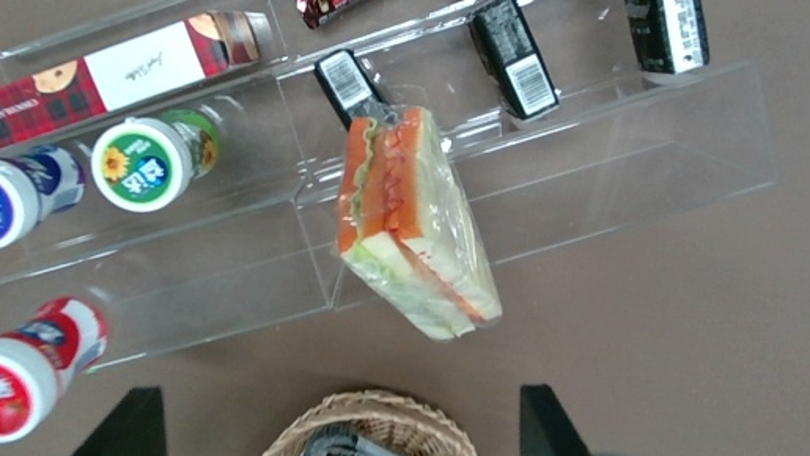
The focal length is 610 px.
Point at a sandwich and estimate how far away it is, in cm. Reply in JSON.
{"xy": [412, 222], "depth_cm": 26.8}
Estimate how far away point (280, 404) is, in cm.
57.9
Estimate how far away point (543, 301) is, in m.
0.546
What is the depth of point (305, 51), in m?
0.501
